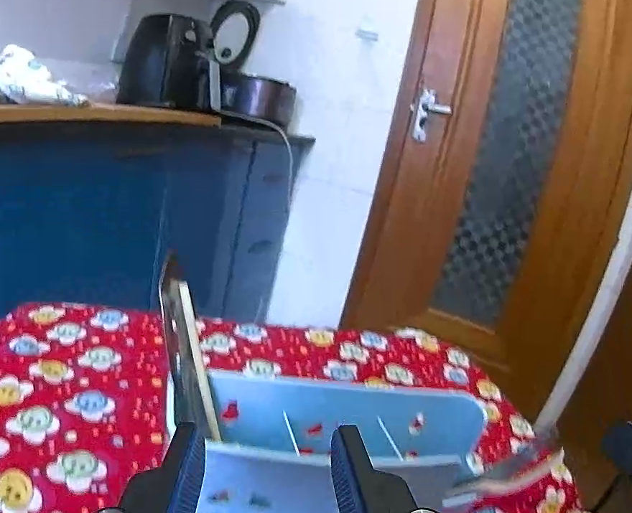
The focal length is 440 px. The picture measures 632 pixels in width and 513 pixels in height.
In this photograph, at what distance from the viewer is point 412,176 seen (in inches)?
56.79

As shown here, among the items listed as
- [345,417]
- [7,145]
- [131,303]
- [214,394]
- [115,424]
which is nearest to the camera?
[214,394]

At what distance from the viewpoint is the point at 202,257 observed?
1.137m

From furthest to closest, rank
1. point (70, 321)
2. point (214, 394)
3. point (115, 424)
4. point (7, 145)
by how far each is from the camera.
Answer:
point (7, 145) → point (70, 321) → point (115, 424) → point (214, 394)

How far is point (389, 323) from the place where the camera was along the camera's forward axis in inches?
61.80

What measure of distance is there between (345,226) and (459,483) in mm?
1383

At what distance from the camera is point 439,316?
1.520 m

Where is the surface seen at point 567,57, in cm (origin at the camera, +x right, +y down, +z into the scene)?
(84.9, -69.5, 121.6)

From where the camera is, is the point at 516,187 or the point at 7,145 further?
the point at 516,187

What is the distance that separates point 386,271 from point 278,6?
1.070 metres

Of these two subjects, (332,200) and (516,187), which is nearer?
(516,187)

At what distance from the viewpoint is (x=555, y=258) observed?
136.9cm

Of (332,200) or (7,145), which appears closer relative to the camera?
(7,145)

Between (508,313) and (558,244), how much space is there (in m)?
0.306

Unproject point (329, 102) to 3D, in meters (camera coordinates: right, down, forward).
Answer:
(0.055, -0.550, 1.521)

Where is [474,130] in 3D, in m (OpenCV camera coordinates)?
(0.520, -0.421, 1.356)

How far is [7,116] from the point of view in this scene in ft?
1.471

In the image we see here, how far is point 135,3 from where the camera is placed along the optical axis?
1.176 meters

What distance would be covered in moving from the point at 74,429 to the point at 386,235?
131.8 centimetres

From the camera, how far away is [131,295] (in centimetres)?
88.1

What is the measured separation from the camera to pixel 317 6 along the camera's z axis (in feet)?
4.767

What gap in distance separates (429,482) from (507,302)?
1.394 metres

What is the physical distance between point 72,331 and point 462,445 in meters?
0.377
